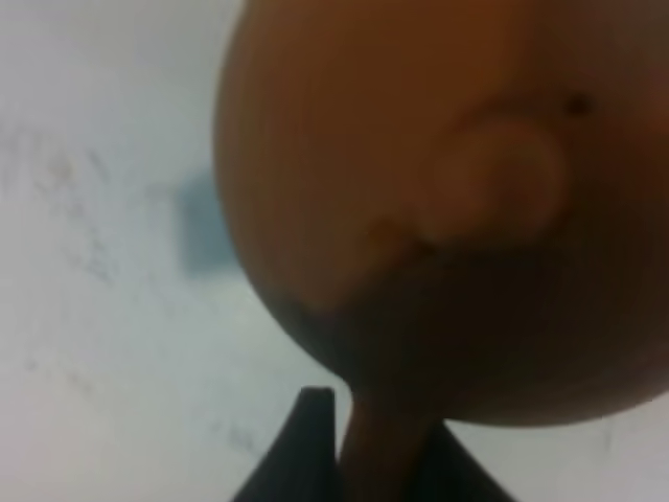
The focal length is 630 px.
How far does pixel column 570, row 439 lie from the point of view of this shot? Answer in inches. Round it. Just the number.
6

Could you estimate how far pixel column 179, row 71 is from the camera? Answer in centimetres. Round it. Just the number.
14

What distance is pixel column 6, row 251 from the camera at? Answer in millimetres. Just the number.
161

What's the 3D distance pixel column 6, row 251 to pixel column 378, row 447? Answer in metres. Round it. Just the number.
0.11

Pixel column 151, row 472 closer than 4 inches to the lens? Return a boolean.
false

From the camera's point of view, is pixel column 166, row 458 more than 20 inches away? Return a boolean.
false

